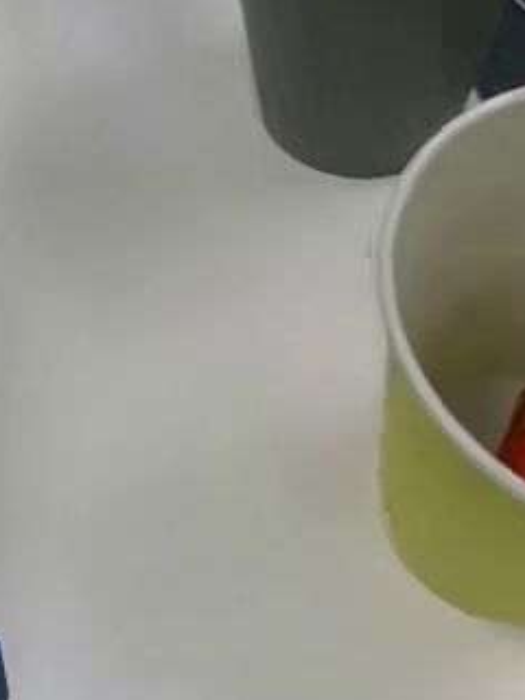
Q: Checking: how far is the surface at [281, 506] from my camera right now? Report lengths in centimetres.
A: 51.1 cm.
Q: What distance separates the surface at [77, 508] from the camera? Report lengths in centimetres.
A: 51.0 cm.
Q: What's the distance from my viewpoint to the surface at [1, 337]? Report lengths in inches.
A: 22.4 in.
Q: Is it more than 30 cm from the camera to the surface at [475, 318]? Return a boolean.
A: True
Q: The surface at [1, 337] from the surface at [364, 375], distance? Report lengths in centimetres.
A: 23.5 cm.
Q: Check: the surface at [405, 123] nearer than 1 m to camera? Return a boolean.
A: True
